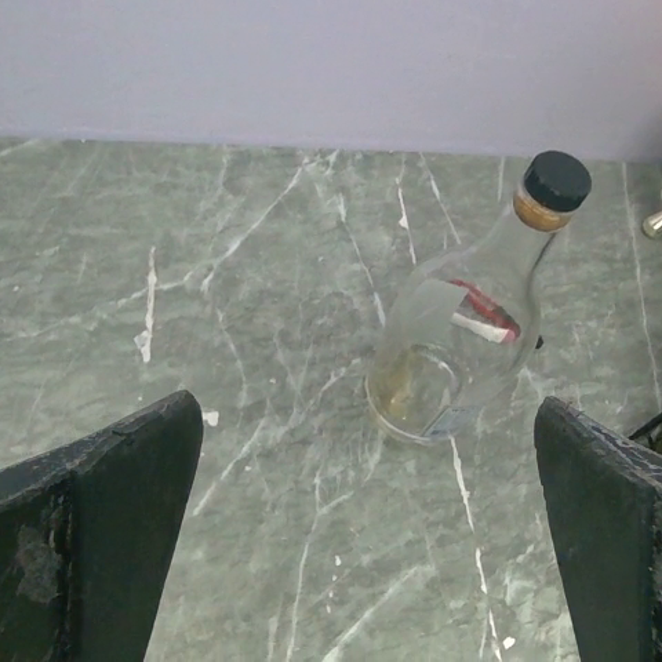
From the hand's current position, the bottle @ (454,350) is to the right.
To be in line with the black cap @ (556,179), the fingertips should slide eight centimetres right.
The forward offset of the bottle @ (454,350) from the gripper's fingertips along the gripper's axis is thirteen centimetres.
The fingertips would come level with the black cap @ (556,179) after a forward move of thirteen centimetres.
